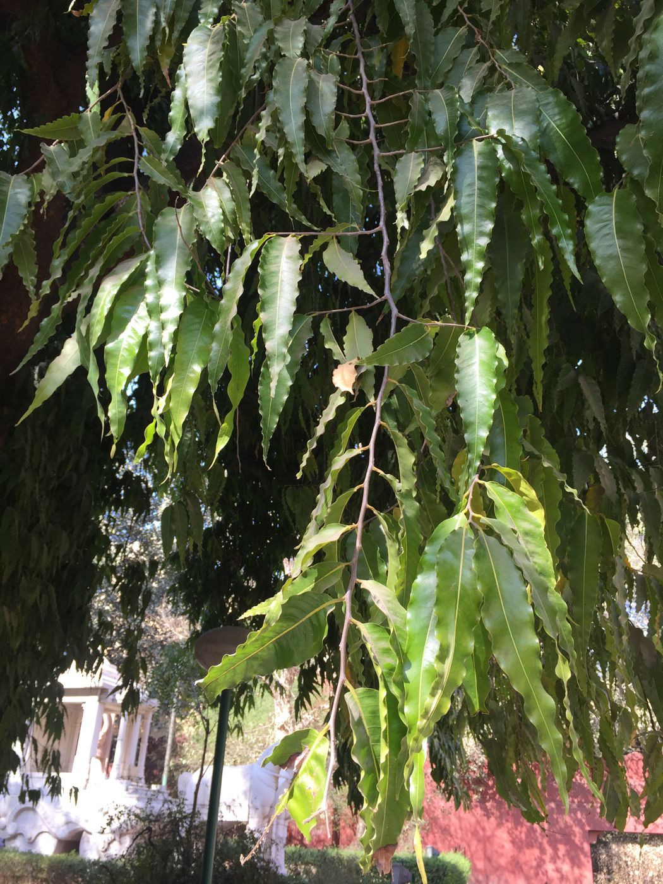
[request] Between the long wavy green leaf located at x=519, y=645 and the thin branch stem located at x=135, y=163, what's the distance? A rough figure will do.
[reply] 0.44 m.
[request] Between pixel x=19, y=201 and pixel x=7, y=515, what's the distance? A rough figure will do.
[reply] 0.34 m.
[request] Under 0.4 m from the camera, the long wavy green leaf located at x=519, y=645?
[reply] No.
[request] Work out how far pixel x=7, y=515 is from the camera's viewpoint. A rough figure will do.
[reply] 1.13 m.
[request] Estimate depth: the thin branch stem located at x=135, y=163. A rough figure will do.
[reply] 0.90 m.
